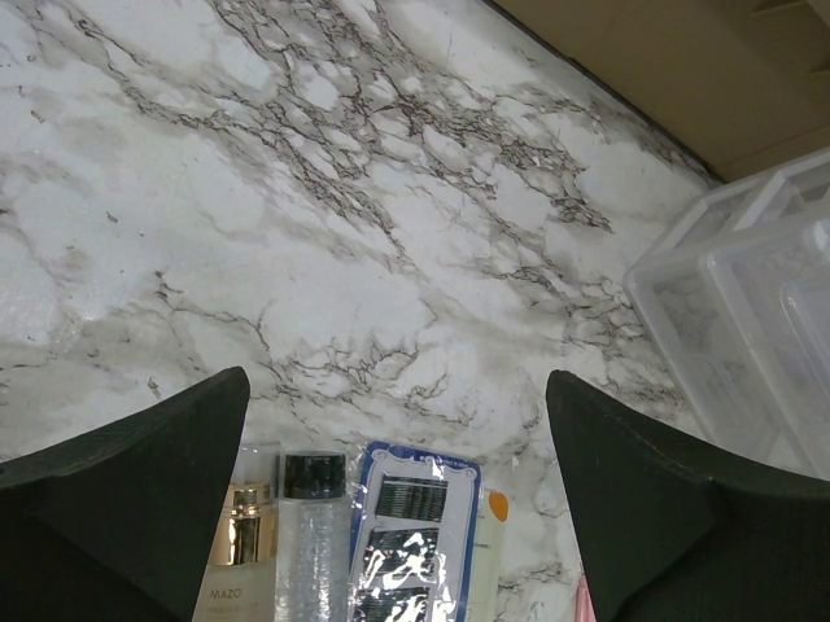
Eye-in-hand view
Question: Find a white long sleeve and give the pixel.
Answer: I'd need a view that shows the white long sleeve, and this one doesn't.

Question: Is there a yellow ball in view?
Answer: no

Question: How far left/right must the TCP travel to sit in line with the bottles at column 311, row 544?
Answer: left: 4.3 centimeters

